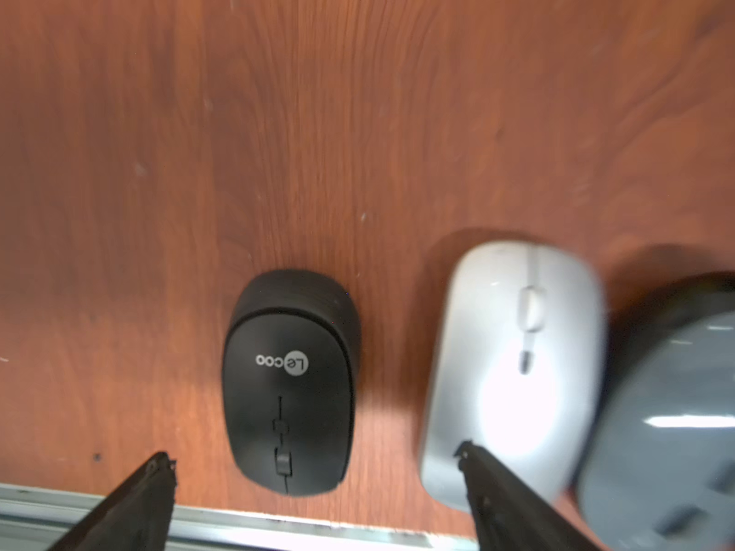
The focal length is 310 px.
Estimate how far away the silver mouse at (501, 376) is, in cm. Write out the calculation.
Real size ~ 6.1 cm
Edges: (433, 366), (598, 392)
Apparent size = sqrt((598 - 433)**2 + (392 - 366)**2) = 167 px
Depth = focal length * real size / apparent size = 310 * 6.1 / 167 = 11.3 cm
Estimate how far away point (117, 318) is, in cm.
16.3
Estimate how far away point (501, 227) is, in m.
0.130
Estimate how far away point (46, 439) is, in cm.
17.9
